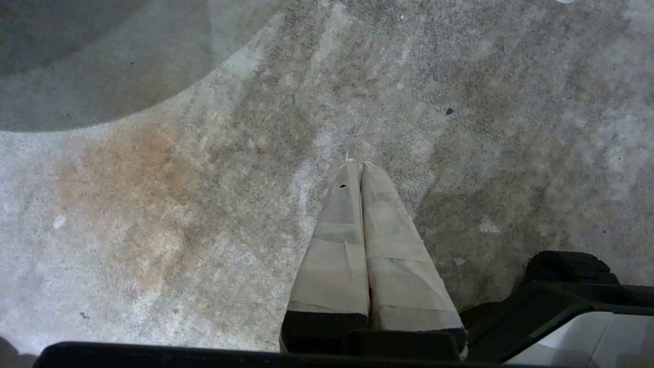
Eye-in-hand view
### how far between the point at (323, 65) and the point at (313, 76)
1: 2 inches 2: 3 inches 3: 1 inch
3

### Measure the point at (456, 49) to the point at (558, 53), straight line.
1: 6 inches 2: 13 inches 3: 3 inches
1

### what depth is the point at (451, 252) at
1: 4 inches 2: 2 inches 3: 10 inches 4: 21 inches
4

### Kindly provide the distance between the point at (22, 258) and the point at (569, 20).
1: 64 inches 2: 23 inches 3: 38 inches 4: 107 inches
3

